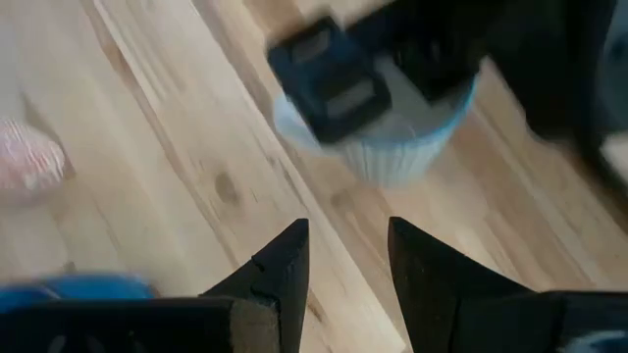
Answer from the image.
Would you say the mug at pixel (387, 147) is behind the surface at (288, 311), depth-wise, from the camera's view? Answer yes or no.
Yes
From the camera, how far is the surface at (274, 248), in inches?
3.1 inches
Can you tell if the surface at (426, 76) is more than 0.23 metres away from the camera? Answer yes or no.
No
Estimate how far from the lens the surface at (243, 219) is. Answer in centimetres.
29.1 centimetres
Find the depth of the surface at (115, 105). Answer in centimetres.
31.3 centimetres
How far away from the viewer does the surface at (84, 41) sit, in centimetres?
32.5 centimetres
